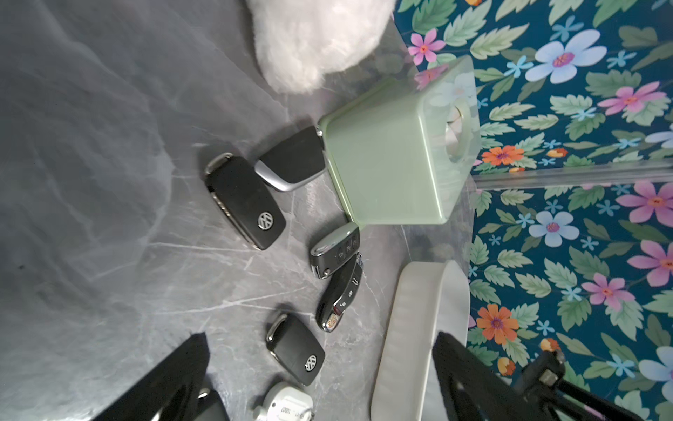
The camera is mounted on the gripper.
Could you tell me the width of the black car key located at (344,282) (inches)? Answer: approx. 1.2in
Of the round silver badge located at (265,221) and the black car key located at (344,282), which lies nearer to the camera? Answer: the round silver badge
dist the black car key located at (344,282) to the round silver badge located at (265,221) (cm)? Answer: approx. 10.9cm
